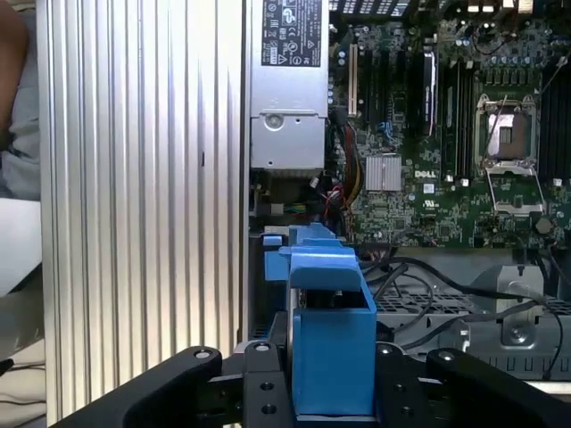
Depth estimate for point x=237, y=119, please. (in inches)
18.4
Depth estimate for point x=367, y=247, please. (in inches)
17.5
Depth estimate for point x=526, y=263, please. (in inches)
18.0
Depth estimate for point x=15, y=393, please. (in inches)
20.9
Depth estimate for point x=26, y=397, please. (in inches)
20.8
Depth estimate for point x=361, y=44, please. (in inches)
17.0
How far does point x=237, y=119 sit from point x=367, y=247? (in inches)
9.3
